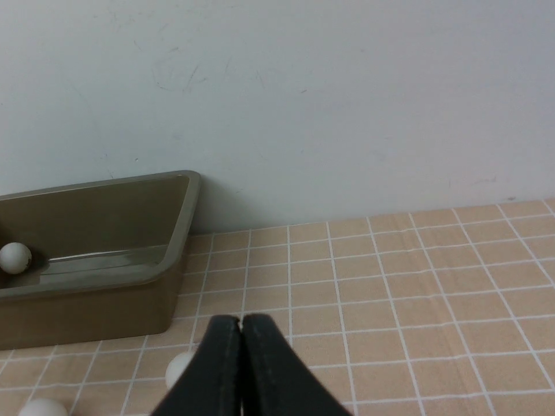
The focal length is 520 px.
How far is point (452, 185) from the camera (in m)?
0.612
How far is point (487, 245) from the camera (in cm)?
54.9
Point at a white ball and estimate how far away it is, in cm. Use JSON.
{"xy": [15, 256], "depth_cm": 65.6}
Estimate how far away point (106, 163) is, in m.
0.654
